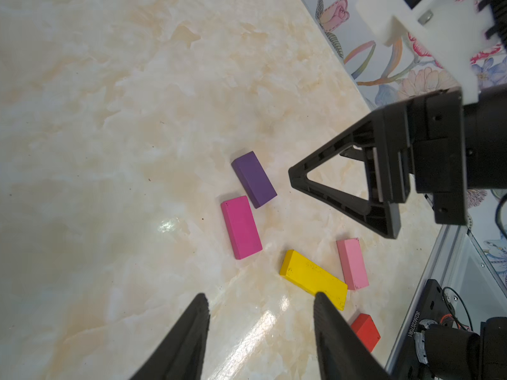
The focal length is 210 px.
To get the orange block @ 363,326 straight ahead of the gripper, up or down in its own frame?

down

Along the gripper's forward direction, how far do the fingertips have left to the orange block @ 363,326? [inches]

4.0 inches

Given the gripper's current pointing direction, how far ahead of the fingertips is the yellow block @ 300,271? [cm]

11.6 centimeters

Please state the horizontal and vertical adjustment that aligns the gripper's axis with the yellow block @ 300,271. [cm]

right: 4.4 centimeters, down: 10.6 centimeters

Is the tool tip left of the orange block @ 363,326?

yes

